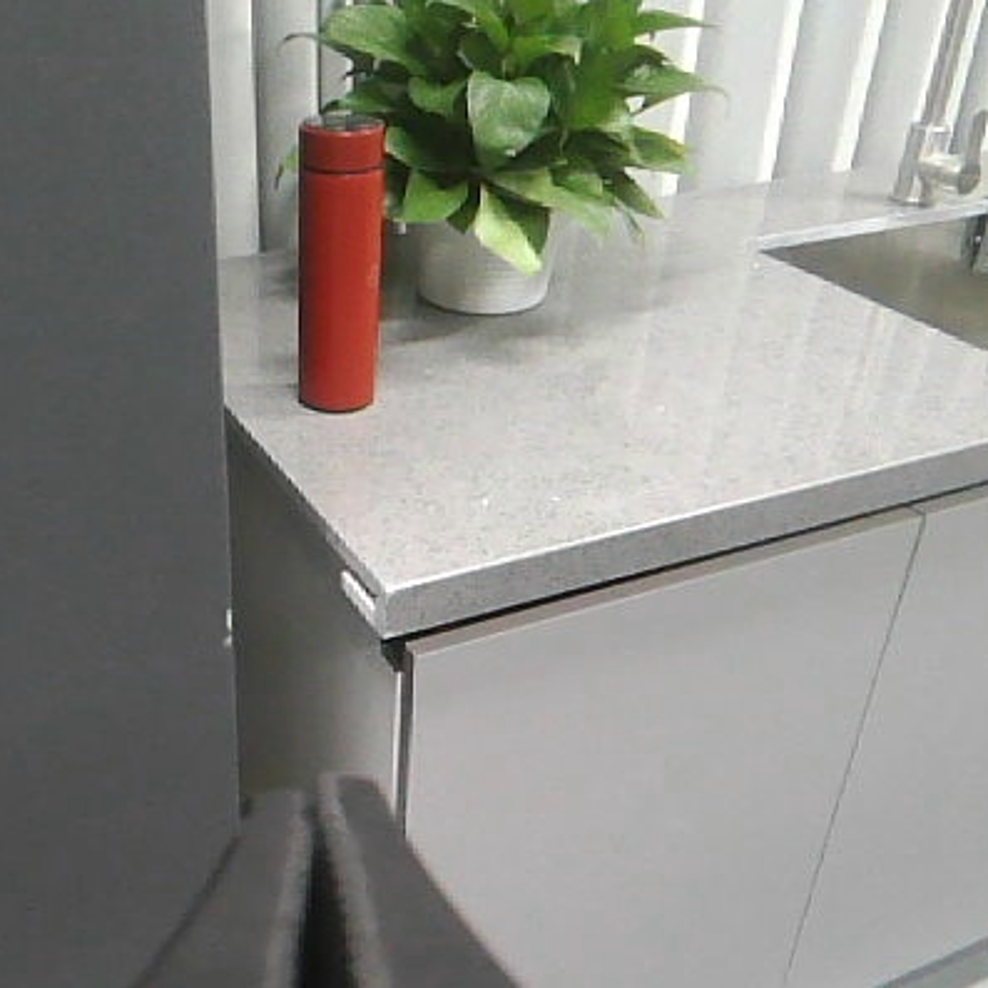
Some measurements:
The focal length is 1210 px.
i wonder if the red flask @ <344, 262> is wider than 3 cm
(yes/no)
yes
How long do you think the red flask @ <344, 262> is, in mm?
227 mm
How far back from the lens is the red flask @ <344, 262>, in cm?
92.1 cm
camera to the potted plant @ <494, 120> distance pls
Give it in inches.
37.9 in
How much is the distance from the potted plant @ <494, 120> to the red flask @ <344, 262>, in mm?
174 mm
